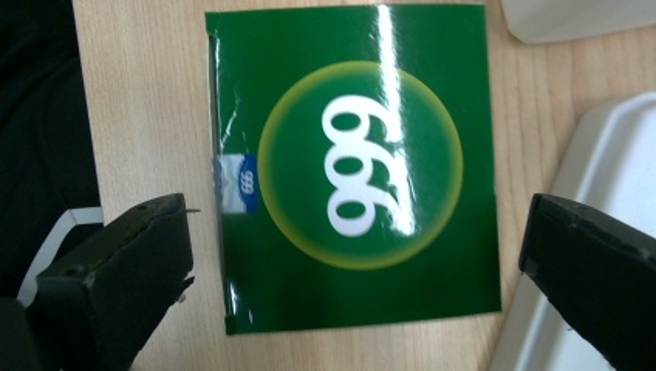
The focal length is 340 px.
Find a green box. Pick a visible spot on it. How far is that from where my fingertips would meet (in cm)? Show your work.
Where the fingertips would meet: pixel (353, 204), depth ≈ 11.2 cm
Green box: pixel (351, 135), depth ≈ 8.7 cm
Ahead = object depth − fingertip depth = 8.7 − 11.2 = -2.5 cm
Right of the fingertips ≈ -0.2 cm
Down from the fingertips ≈ -1.9 cm
Straight-line distance = √(ahead² + right² + down²) = √((-2.5)² + (-0.2)² + (-1.9)²) = 3.1 cm
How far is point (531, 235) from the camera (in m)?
0.086
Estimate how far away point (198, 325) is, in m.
0.161
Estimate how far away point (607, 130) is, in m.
0.152
